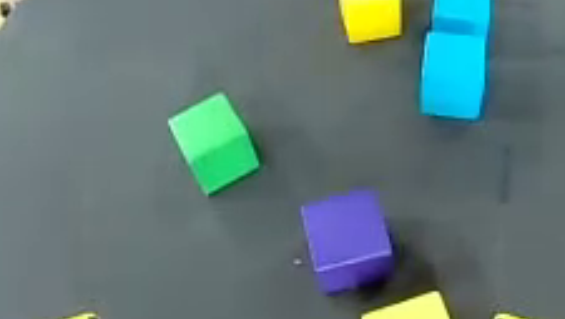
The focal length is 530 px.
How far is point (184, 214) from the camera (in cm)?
24.9
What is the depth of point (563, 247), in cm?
21.3
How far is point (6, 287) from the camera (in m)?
0.235
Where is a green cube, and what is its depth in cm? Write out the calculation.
Location: (212, 136)
Opposite edges: (196, 104), (233, 178)
Apparent span = √((233 − 196)² + (178 − 104)²) = 83 px
Physical span ≈ 3.9 cm
Distance from the camera = focal length × physical span ÷ apparent span = 530 × 3.9 ÷ 83 = 24.9 cm
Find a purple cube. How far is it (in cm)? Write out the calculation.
Location: (345, 232)
Opposite edges: (337, 197), (359, 285)
Apparent span = √((359 − 337)² + (285 − 197)²) = 91 px
Physical span ≈ 3.6 cm
Distance from the camera = focal length × physical span ÷ apparent span = 530 × 3.6 ÷ 91 = 21.0 cm
